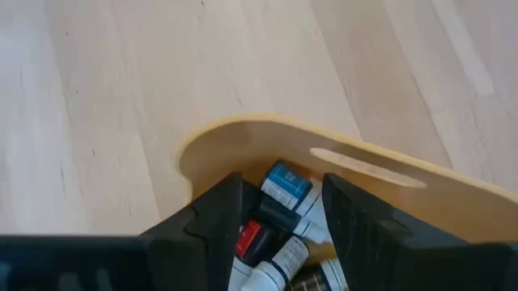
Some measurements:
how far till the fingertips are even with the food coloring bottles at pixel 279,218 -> about 26 millimeters
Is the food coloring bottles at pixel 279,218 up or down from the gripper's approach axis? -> down
